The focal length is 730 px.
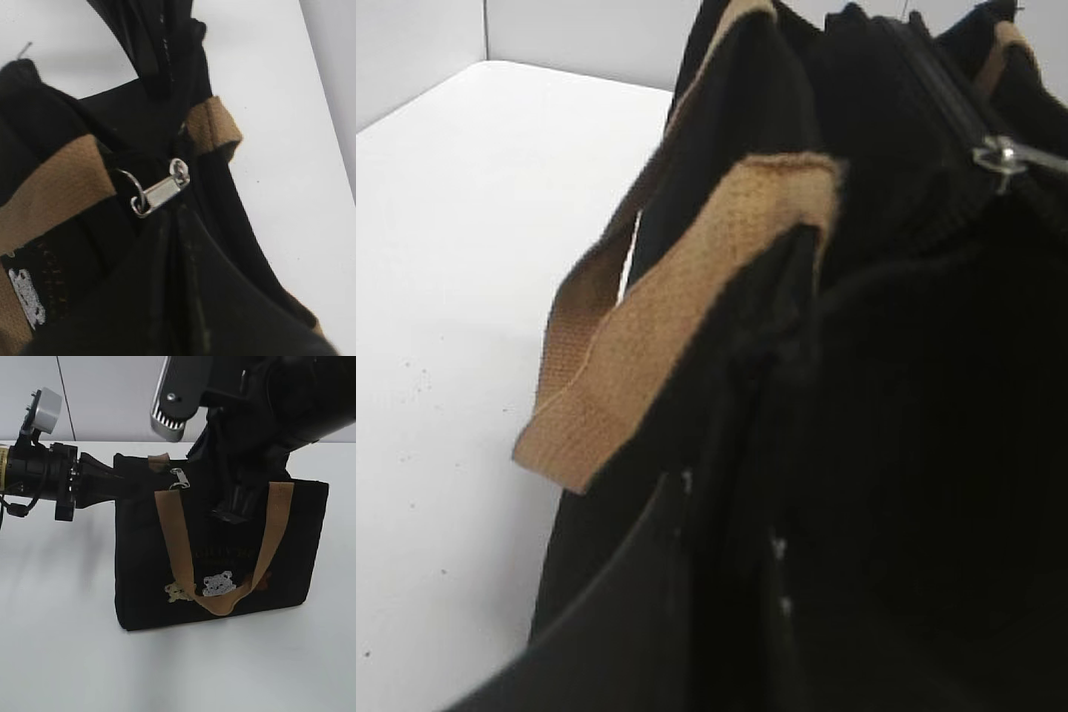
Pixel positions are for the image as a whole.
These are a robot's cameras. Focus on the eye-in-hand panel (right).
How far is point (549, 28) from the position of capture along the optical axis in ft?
2.307

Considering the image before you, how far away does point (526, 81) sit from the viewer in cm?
67.4

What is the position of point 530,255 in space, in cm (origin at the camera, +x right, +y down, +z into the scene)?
(-10.8, -5.9, 43.0)

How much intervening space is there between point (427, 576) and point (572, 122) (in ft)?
1.460

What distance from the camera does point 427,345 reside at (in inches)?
13.90

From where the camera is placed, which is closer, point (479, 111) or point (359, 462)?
point (359, 462)

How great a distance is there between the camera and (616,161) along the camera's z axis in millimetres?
550

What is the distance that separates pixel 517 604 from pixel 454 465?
7.1 cm

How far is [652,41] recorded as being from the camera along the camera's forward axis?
0.693 m

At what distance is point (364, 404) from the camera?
1.042 ft

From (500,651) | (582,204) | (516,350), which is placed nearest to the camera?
(500,651)

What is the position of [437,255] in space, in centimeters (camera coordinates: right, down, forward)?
(-15.8, -5.8, 41.9)

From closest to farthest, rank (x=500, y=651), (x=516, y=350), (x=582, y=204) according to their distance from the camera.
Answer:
(x=500, y=651) → (x=516, y=350) → (x=582, y=204)

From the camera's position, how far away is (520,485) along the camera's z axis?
292 millimetres

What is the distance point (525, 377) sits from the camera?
0.343 m

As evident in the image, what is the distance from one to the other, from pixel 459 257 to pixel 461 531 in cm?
19.9

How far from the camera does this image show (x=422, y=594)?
0.250 metres

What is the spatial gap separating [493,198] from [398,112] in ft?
0.576

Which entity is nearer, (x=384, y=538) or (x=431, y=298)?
(x=384, y=538)

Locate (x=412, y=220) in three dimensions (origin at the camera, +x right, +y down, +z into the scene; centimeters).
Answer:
(-18.5, -8.4, 44.9)

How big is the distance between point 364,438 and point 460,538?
6.8 cm

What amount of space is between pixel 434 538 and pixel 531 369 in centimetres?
10.1

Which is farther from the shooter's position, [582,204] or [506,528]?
[582,204]
